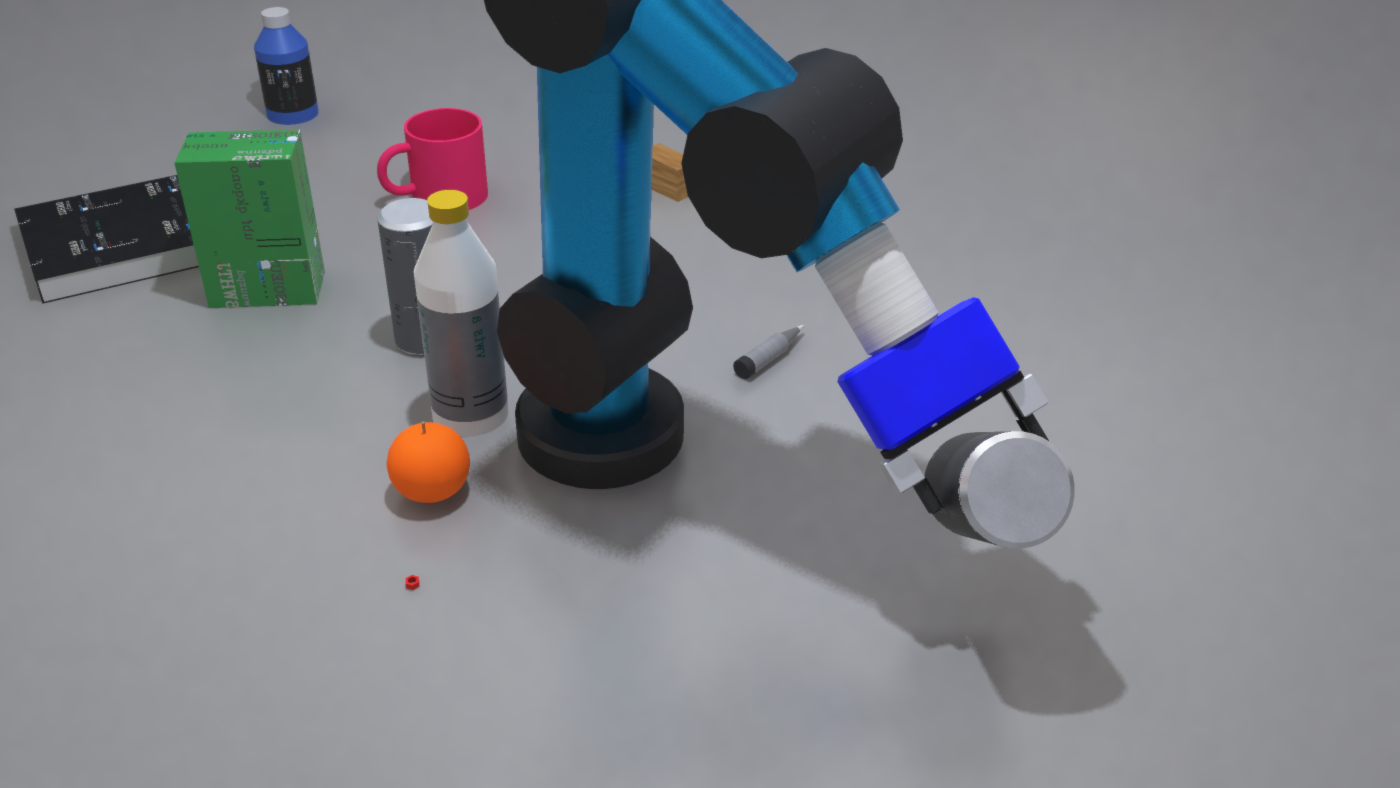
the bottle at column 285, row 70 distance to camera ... 1.56 m
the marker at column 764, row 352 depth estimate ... 1.21 m
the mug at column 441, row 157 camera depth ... 1.40 m
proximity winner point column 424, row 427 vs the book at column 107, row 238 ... point column 424, row 427
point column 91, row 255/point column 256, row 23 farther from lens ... point column 256, row 23
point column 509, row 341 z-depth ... 1.06 m
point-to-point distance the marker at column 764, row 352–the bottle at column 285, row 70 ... 0.71 m
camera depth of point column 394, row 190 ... 1.42 m
